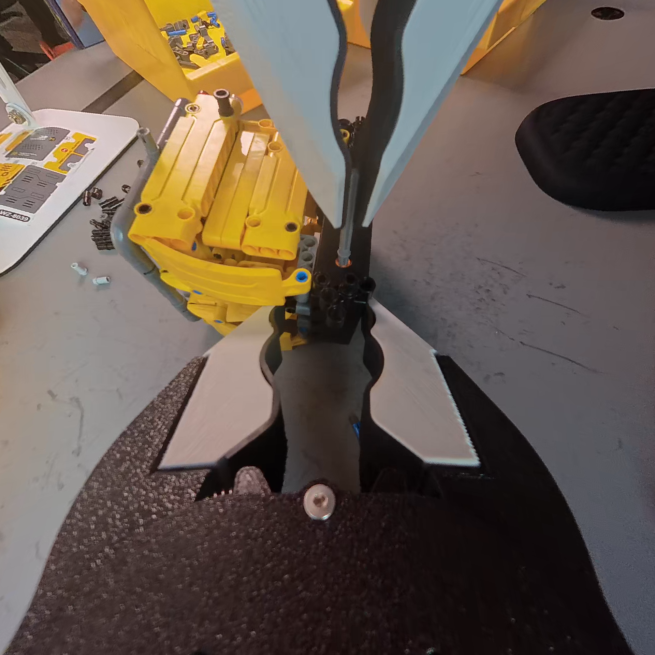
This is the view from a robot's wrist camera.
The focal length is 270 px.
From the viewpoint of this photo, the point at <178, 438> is seven centimetres away.
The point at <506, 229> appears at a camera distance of twenty-one centimetres.
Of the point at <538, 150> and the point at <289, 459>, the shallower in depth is the point at <289, 459>.
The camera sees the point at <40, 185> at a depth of twenty-six centimetres.
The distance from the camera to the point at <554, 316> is eighteen centimetres.
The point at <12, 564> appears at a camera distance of fourteen centimetres.
